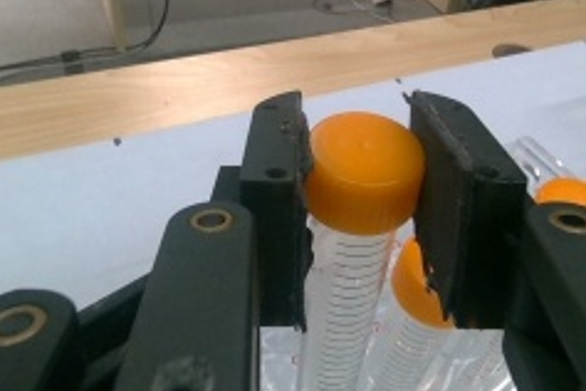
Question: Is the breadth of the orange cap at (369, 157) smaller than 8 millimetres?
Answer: Nope

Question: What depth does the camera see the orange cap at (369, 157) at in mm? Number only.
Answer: 98

